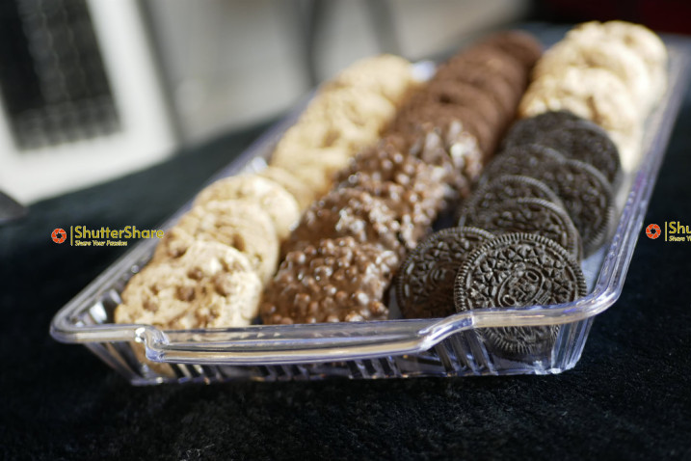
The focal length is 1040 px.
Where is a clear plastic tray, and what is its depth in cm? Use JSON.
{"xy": [379, 336], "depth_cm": 33.2}
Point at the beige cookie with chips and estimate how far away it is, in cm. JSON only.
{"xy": [193, 291], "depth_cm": 37.6}
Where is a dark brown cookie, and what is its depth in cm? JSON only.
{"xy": [330, 284], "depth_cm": 36.6}
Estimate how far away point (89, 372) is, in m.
0.398
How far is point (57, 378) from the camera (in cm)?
39.8
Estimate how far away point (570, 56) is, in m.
0.525
